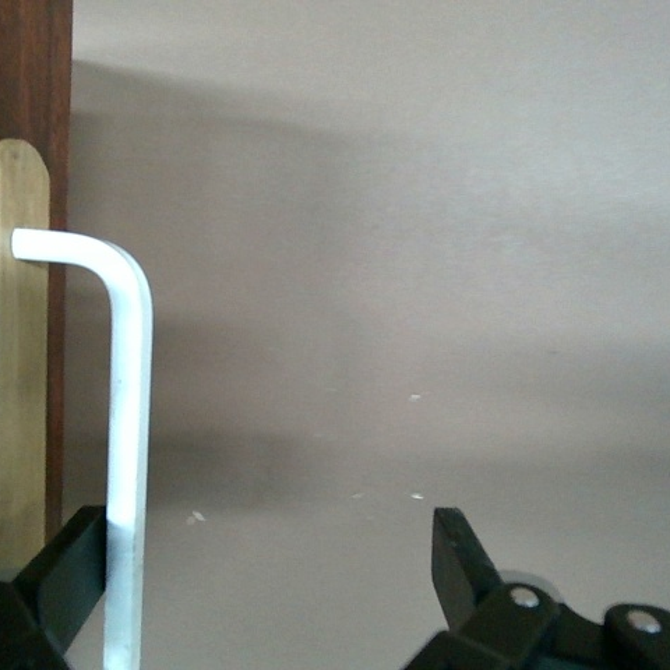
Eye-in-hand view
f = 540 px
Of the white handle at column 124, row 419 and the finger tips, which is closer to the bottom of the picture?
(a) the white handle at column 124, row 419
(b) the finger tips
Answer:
b
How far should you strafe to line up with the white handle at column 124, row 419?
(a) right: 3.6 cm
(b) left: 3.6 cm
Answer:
b
